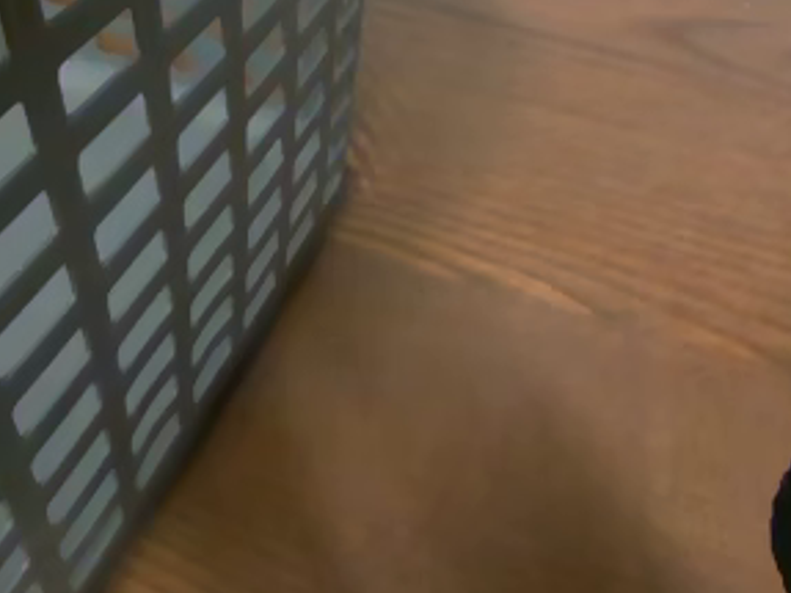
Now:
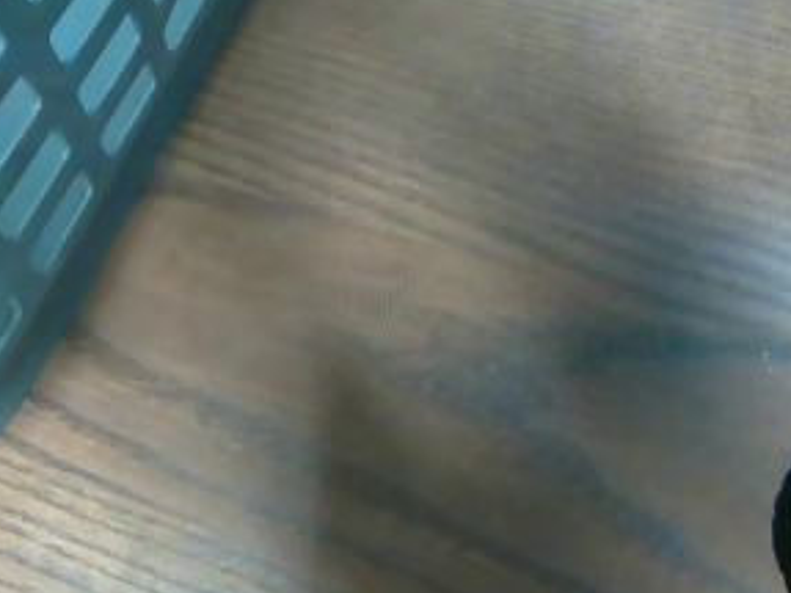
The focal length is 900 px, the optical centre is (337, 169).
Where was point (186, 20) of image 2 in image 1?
[158, 453]
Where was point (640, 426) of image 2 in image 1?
out of view
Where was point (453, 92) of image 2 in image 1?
[386, 530]
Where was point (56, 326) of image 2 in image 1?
out of view
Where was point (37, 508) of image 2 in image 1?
out of view
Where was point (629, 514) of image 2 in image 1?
out of view
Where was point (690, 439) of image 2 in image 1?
out of view
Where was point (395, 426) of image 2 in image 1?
out of view
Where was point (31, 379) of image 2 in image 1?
out of view
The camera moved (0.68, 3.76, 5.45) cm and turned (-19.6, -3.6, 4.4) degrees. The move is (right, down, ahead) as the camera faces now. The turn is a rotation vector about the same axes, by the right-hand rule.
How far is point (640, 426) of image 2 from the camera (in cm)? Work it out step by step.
Same point in image 1: out of view, so can't triangulate
Depth by eye: about 23.6 cm
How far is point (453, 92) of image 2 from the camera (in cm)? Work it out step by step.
Same point in image 1: (386, 530)
Lens distortion: small
Without the rotation = (386, 530) rotated by (19.6, 3.6, -4.4) degrees = (452, 199)
Shift in y = 199 - 92 = 107 px
Pixels from centre = 199 - 169 = 30 px
Depth = (focal length * move down - pixels from centre * move ahead) / shift = (900 * 3.76 - 30 * 5.45) / 107 = (3384 - 163.5) / 107 = 3220.5 / 107 = 30.1 cm
